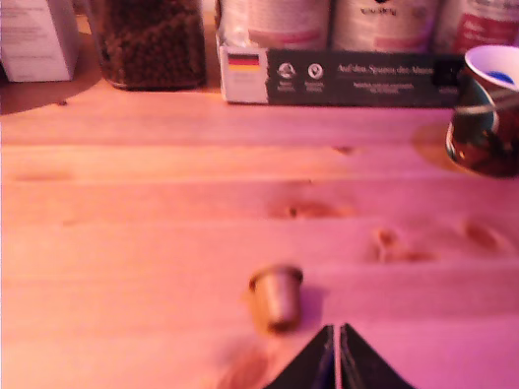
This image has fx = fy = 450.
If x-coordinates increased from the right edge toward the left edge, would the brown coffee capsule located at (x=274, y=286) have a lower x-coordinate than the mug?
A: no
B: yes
A
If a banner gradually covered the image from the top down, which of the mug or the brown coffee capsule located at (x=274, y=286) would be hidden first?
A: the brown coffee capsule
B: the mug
B
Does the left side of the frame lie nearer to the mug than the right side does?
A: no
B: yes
A
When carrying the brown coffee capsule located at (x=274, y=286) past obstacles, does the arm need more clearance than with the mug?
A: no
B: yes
A
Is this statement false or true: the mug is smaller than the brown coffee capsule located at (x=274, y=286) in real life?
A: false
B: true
A
